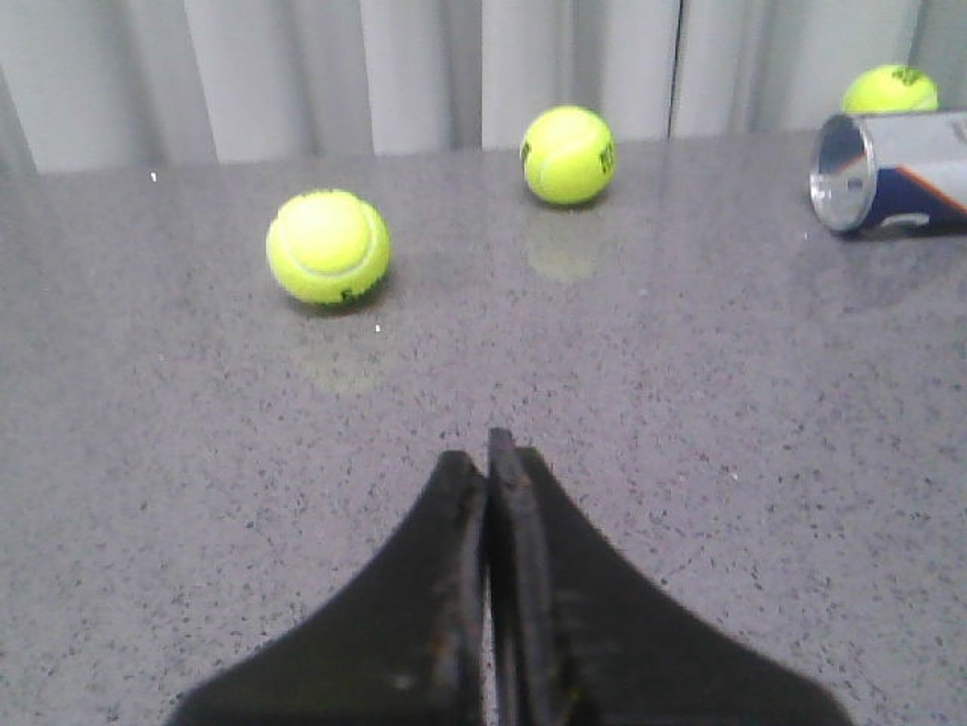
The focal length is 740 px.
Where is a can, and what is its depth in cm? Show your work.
Pixel: (887, 170)
Endpoints: (887, 115), (890, 224)
Apparent size = √((890 - 887)² + (224 - 115)²) = 109 px
Real size ≈ 6.4 cm
Depth = focal length × real size / apparent size = 740 × 6.4 / 109 = 43.4 cm
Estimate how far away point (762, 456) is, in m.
0.32
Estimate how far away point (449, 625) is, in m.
0.07
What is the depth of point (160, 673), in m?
0.25
